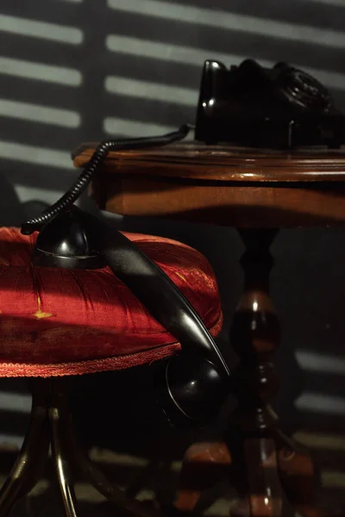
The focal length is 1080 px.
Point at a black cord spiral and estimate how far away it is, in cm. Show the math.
Location: (92, 169)
Endpoints: (21, 226), (187, 124)
Apparent size = √((187 − 21)² + (226 − 124)²) = 195 px
Real size ≈ 18.9 cm
Distance = focal length × real size / apparent size = 1080 × 18.9 / 195 = 104.7 cm
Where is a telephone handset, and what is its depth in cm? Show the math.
Location: (143, 280)
Endpoints: (73, 184), (216, 412)
Apparent size = √((216 − 73)² + (412 − 184)²) = 269 px
Real size ≈ 21.6 cm
Distance = focal length × real size / apparent size = 1080 × 21.6 / 269 = 86.7 cm
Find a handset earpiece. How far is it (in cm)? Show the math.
Location: (191, 389)
Endpoints: (190, 350), (194, 425)
Apparent size = √((194 − 190)² + (425 − 350)²) = 75 px
Real size ≈ 6.0 cm
Distance = focal length × real size / apparent size = 1080 × 6.0 / 75 = 86.4 cm
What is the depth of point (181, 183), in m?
1.00
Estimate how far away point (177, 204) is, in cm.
100.8
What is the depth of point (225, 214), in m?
0.98
